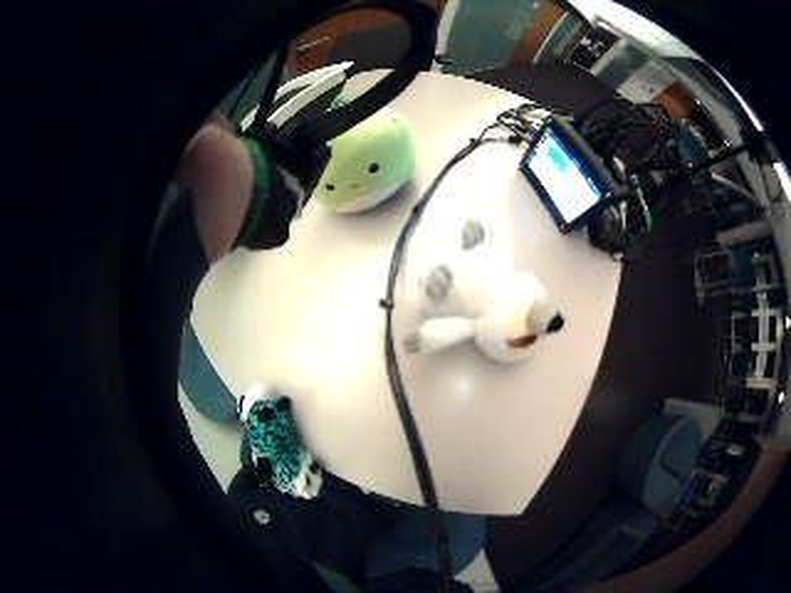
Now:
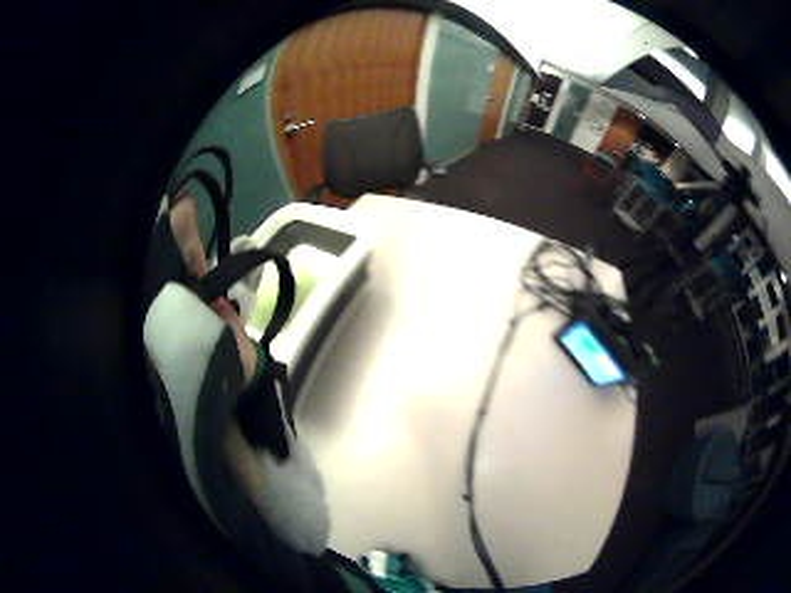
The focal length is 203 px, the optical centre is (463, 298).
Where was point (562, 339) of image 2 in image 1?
[528, 165]
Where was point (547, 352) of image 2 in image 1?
[509, 175]
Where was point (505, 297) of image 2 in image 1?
[475, 126]
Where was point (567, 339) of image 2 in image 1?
[533, 162]
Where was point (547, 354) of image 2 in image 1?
[509, 176]
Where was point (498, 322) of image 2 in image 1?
[461, 138]
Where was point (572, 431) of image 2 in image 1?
[528, 265]
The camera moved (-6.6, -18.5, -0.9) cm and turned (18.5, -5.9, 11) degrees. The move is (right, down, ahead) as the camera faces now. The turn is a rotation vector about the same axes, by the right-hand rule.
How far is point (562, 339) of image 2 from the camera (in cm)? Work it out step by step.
In image 1: (528, 165)
Lens distortion: too large to triangulate
Depth by eye ≈ 28.1 cm
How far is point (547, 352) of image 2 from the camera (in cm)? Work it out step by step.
In image 1: (509, 175)
Lens distortion: too large to triangulate
Depth by eye ≈ 29.6 cm
